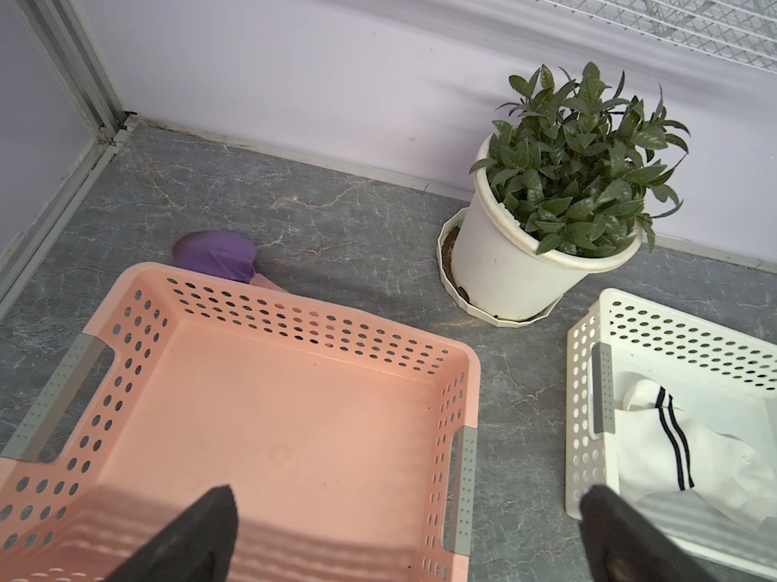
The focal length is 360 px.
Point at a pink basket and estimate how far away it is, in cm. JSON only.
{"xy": [274, 433], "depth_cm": 32.4}
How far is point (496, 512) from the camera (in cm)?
33.3
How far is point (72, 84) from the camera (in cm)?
42.2
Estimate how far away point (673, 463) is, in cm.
36.3
